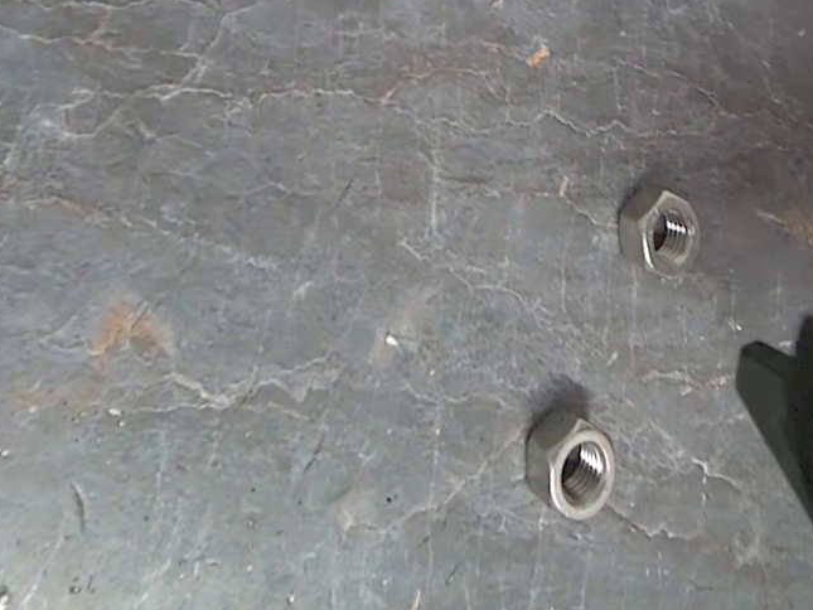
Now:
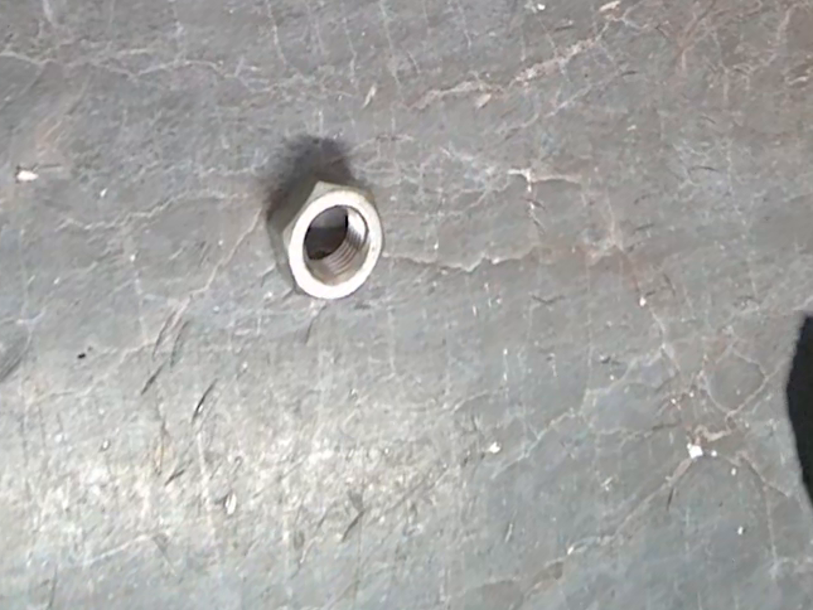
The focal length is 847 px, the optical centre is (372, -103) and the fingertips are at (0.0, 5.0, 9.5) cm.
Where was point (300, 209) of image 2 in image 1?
[563, 436]
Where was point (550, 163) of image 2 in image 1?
[722, 463]
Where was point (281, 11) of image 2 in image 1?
[570, 271]
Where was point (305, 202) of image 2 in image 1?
[568, 432]
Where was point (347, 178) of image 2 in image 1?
[590, 422]
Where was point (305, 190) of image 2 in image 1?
[567, 422]
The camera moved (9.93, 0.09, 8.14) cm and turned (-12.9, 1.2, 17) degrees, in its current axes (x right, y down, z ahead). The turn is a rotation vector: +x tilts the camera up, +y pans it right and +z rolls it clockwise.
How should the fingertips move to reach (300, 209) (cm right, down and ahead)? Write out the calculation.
Match in image 1: (563, 436)
Lens distortion: small
Without the rotation = (563, 436) rotated by (12.9, -1.2, -17) degrees = (634, 133)
Parallax in x = 634 - 300 = 334 px
Pixels from centre = 634 - 372 = 262 px
Depth = (focal length * move right - pixels from centre * move ahead) / parallax = (847 * 9.93 - 262 * 8.14) / 334 = (8410.71 - 2132.68) / 334 = 6278.03 / 334 = 18.8 cm
Right of the camera: about -1.6 cm
Down from the camera: about 6.5 cm
Offset = (right, down, depth) - fingertips = (-1.6, 6.5, 18.8) - (0.0, 5.0, 9.5) = (-1.6, 1.5, 9.3) cm
Would closing now pinch that exact spot? no
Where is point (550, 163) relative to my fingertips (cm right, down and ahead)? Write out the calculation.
Match in image 1: (722, 463)
Lens distortion: small
Without the rotation = (722, 463) rotated by (12.9, -1.2, -17) degrees = (776, 113)
Parallax in x = 776 - 550 = 226 px
Pixels from centre = 776 - 372 = 404 px
Depth = (focal length * move right - pixels from centre * move ahead) / parallax = (847 * 9.93 - 404 * 8.14) / 226 = (8410.71 - 3288.56) / 226 = 5122.15 / 226 = 22.7 cm
Right of the camera: about 4.8 cm
Down from the camera: about 6.7 cm
Offset = (right, down, depth) - fingertips = (4.8, 6.7, 22.7) - (0.0, 5.0, 9.5) = (4.8, 1.7, 13.2) cm
Would closing now pinch that exact spot? no
